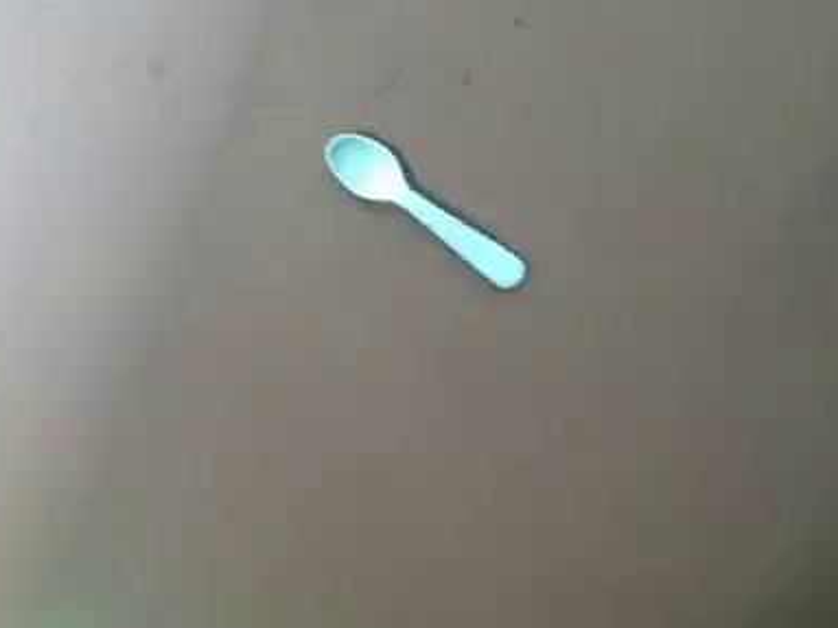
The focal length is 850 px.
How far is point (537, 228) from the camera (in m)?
0.544
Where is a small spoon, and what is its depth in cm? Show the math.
Location: (421, 206)
Edges: (329, 142), (526, 273)
Size in pixels = sqrt((526 - 329)**2 + (273 - 142)**2) = 237 px
Real size ~ 15.5 cm
Distance from the camera = focal length * real size / size in pixels = 850 * 15.5 / 237 = 55.6 cm
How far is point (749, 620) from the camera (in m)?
0.714
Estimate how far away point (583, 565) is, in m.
0.675
